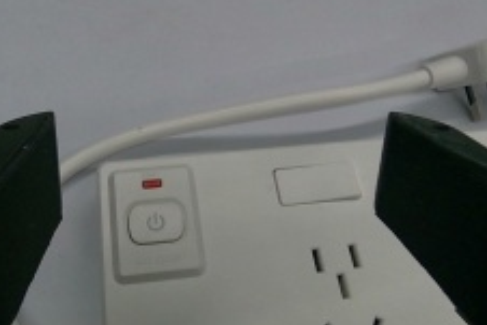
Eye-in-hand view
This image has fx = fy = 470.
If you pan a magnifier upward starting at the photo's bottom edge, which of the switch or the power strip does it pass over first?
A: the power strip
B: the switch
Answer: A: the power strip
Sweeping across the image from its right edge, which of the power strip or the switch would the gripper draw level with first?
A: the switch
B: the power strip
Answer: B: the power strip
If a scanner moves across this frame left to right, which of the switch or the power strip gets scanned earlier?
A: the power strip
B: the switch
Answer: B: the switch
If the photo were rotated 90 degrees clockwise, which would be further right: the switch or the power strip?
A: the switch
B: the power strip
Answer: A: the switch
